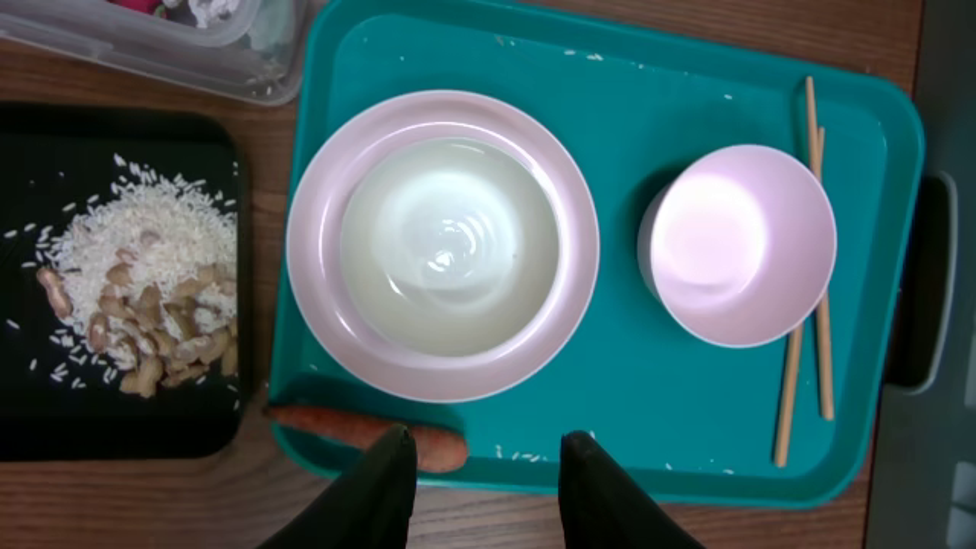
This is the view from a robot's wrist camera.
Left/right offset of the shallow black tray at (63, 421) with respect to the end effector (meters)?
left: 0.257m

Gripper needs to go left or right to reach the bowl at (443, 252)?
left

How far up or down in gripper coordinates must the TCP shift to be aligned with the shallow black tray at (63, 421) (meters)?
down: 0.137m

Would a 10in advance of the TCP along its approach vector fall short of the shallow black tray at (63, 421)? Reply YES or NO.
NO

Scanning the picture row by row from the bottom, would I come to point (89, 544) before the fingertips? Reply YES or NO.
YES

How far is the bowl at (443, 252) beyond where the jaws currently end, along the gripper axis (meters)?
0.212m

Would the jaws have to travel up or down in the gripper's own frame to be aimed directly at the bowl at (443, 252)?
down

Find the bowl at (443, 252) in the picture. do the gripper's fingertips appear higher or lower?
lower

